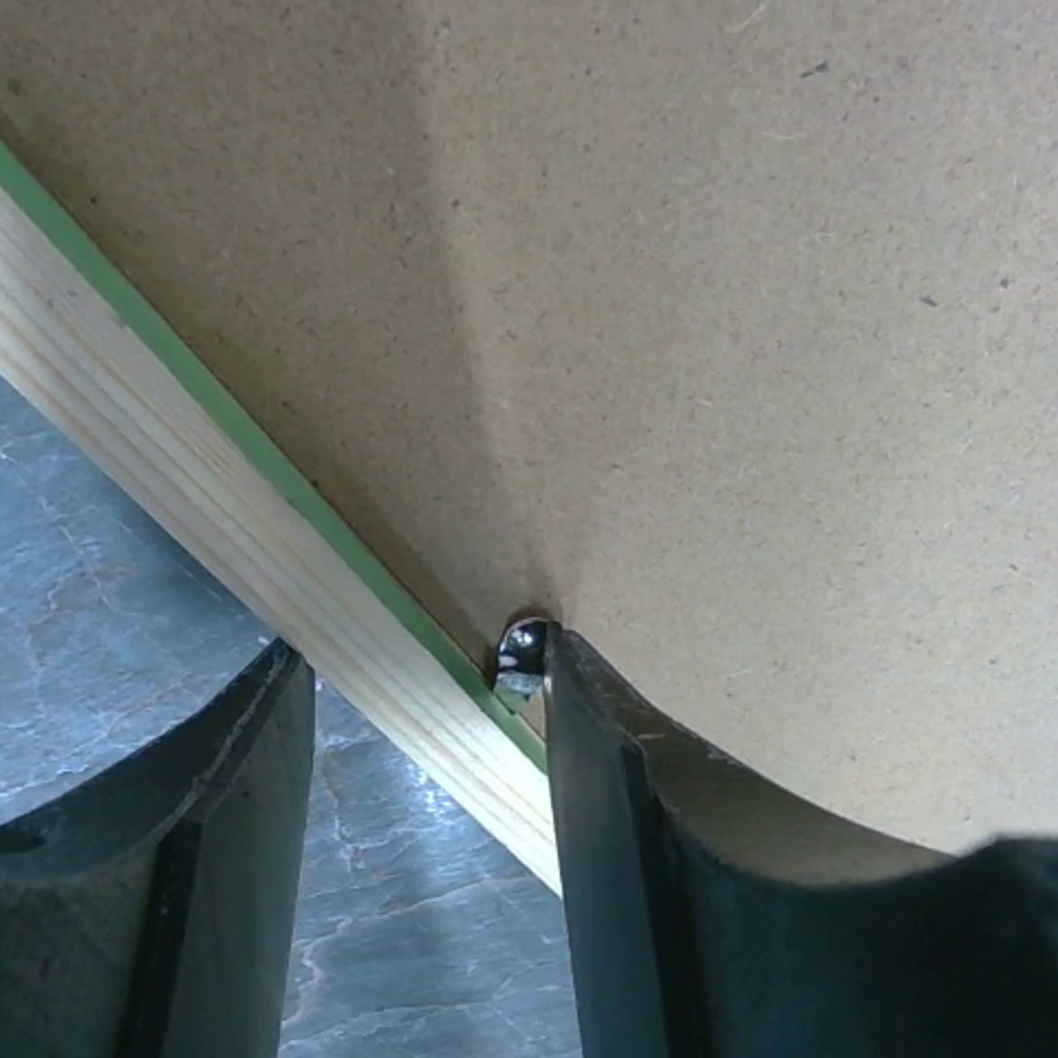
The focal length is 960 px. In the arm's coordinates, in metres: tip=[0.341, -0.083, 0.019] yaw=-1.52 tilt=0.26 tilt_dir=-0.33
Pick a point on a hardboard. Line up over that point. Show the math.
Hardboard: at (781, 329)
Going straight down, the gripper lands at: (430, 650)
Offset right in the image ≈ 0.046 m
Offset up in the image ≈ 0.052 m
Image right, in the arm's axes = (cos(yaw), sin(yaw)) = (cos(-1.52), sin(-1.52)) = (0.051, -0.999)
Image up, in the arm's axes = (-sin(yaw), cos(yaw)) = (0.999, 0.051)
Move = offset right × image right + offset up × image up = 0.046 × (0.051, -0.999) + 0.052 × (0.999, 0.051) = (0.054, -0.043) m
New position = tip + move = (0.341, -0.083) + (0.054, -0.043) = (0.395, -0.126) m
Distance to move = √(0.054² + (-0.043)²) = 0.069 m
Lined up before the move (within 0.02 m)? 0.069 ≥ 0.02, so no
